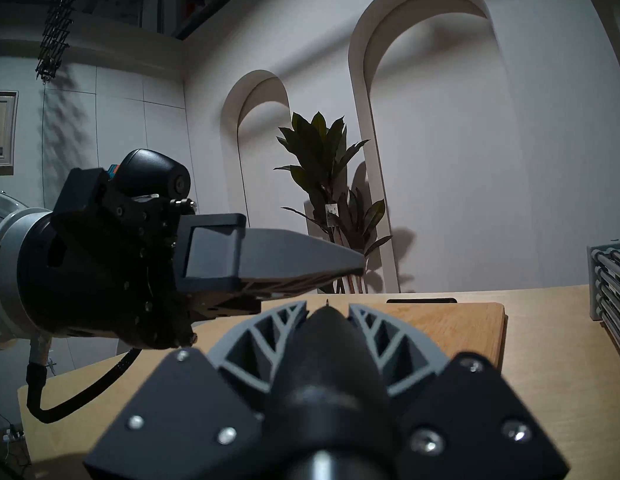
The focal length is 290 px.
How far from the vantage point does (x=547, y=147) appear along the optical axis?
3.455ft

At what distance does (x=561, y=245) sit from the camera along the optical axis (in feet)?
3.52

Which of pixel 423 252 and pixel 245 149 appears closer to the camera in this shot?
pixel 423 252

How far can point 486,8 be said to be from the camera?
3.675 feet

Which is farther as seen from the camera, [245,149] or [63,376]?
[245,149]

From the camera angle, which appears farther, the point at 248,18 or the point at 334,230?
the point at 248,18

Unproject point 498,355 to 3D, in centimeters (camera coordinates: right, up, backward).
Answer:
(17.9, -11.3, -25.1)

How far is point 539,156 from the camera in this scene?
42.57 inches

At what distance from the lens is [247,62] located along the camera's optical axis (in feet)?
6.80

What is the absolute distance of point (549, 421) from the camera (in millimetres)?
161

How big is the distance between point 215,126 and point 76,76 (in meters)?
1.16

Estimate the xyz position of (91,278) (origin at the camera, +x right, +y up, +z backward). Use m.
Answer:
(-0.099, -0.018, -0.123)

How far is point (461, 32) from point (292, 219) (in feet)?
5.37

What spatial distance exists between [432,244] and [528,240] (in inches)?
19.57

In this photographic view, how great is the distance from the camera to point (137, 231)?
11.9 cm

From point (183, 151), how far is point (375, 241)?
1982 mm

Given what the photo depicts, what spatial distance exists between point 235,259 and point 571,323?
0.38 m

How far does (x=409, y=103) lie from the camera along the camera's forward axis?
1.58 meters

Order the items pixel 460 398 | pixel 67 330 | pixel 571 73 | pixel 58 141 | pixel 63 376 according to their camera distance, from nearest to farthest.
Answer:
pixel 460 398, pixel 67 330, pixel 63 376, pixel 571 73, pixel 58 141

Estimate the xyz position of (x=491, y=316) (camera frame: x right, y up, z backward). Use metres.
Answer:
(0.222, -0.096, -0.327)

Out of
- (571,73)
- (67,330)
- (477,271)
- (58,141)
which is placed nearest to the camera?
(67,330)

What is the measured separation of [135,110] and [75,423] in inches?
103.75

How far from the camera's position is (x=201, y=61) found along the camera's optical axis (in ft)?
7.97
